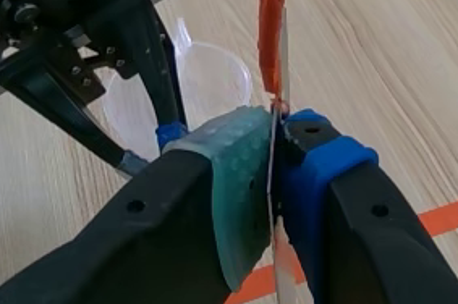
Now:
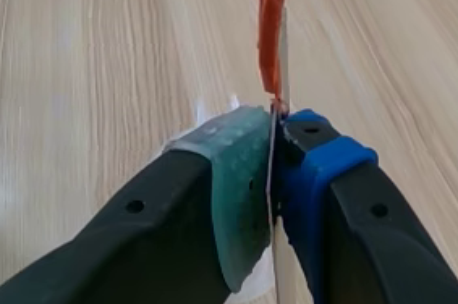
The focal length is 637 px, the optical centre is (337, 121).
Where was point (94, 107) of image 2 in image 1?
hidden
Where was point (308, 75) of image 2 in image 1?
out of view
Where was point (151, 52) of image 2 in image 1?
out of view
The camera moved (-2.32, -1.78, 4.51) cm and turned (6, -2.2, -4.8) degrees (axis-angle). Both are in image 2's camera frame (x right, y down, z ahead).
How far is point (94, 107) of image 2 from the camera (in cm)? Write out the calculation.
Match in image 1: hidden, so can't triangulate
Depth by eye ≈ 52.6 cm
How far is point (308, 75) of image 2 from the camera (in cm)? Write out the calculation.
Match in image 1: out of view, so can't triangulate
Depth by eye ≈ 57.3 cm
